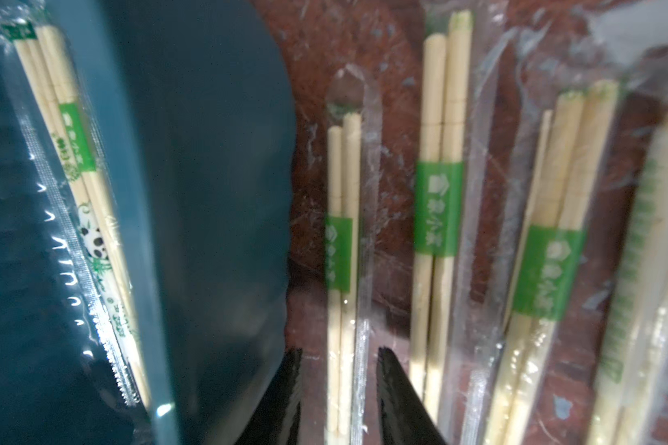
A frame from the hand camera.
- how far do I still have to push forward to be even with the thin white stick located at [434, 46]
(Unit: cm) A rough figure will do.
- 2 cm
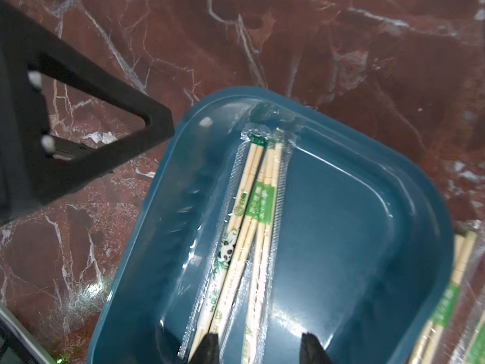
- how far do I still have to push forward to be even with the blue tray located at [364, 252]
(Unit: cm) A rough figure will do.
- 9 cm
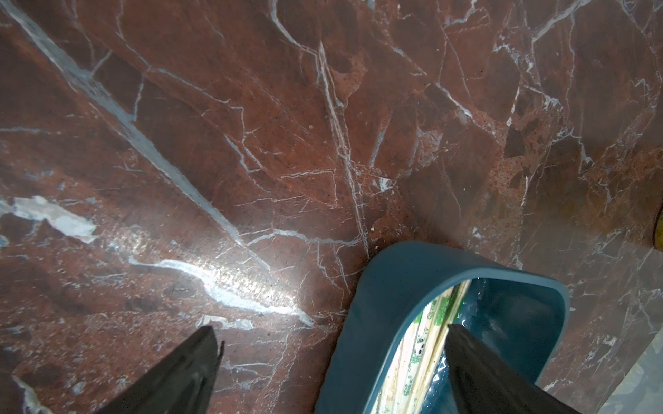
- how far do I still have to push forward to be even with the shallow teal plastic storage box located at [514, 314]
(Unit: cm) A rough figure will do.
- 8 cm
